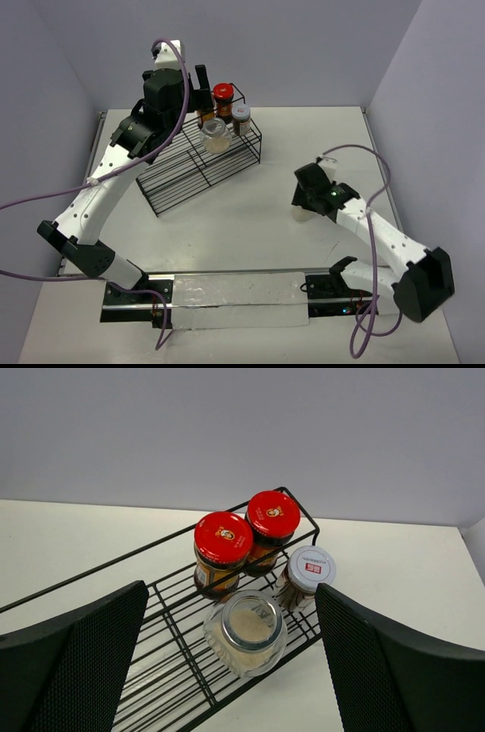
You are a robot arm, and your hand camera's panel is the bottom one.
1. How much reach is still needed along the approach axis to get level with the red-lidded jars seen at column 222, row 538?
13.6cm.
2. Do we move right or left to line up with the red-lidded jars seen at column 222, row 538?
Left.
